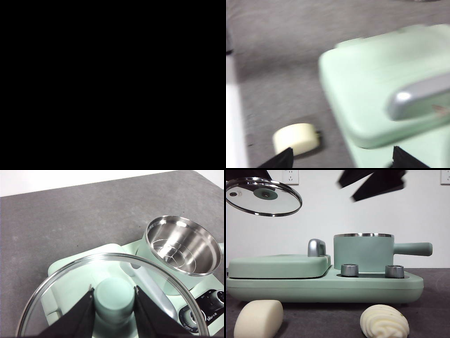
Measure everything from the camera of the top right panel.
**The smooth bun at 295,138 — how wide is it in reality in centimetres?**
4.6 centimeters

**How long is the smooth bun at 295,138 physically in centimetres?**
6.5 centimeters

